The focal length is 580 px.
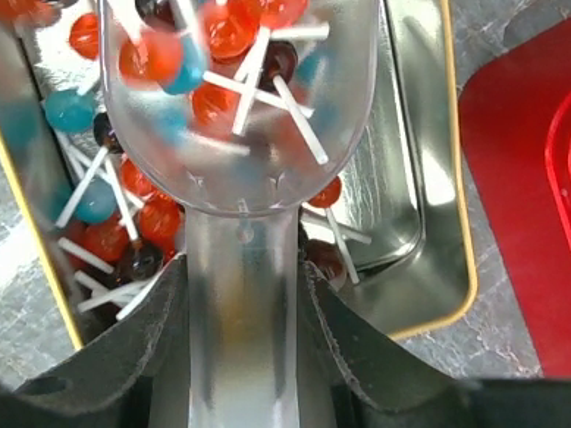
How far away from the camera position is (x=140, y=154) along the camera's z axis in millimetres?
123

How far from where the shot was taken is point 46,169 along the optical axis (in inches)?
6.83

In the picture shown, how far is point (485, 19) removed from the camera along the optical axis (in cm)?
21.6

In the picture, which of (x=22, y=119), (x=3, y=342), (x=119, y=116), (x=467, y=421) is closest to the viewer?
(x=467, y=421)

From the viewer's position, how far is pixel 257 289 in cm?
12.7

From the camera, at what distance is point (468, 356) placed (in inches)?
10.45

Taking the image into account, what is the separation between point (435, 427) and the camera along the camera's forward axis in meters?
0.04

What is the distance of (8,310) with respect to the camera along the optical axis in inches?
7.94

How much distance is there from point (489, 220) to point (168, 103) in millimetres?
167

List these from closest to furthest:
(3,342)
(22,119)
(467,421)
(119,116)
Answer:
(467,421)
(119,116)
(22,119)
(3,342)

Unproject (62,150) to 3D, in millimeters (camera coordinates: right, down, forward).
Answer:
(-74, -21, 187)

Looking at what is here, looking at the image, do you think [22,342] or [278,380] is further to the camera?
[22,342]

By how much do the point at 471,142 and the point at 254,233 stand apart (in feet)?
0.42

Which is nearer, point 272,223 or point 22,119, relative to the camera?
point 272,223

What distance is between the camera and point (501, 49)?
8.72 inches

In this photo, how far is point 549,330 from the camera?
0.810 feet

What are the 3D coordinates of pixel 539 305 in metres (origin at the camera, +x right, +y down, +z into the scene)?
(0.104, 0.038, 0.242)

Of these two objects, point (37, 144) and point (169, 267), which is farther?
point (37, 144)

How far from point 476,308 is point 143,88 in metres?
0.19

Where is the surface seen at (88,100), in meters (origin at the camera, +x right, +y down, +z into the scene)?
(-0.063, -0.036, 0.179)

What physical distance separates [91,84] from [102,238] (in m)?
0.05

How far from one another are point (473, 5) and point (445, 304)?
0.11 m

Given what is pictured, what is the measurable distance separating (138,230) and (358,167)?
3.37 inches
